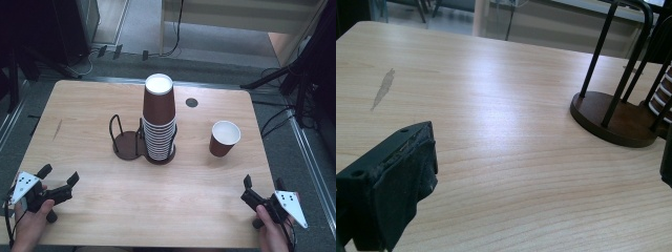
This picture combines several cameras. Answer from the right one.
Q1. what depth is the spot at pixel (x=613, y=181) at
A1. 18.6 centimetres.

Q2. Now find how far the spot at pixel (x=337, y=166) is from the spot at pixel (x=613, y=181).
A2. 20.3 centimetres.

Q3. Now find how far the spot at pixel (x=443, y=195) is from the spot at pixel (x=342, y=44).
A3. 28.6 centimetres.

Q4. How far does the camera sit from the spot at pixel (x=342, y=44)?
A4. 31.9 centimetres.

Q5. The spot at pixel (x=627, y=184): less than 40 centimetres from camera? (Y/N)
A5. Y.

